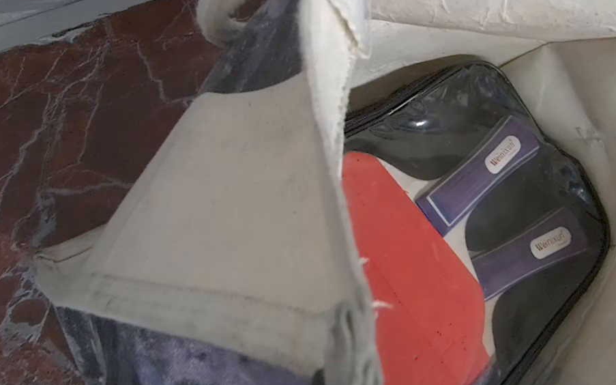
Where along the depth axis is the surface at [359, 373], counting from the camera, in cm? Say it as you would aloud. Eight centimetres
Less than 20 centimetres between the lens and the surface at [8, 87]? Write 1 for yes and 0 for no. 0
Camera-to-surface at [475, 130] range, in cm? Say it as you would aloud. Thirty-one centimetres
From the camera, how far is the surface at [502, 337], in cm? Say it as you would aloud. Twenty-eight centimetres
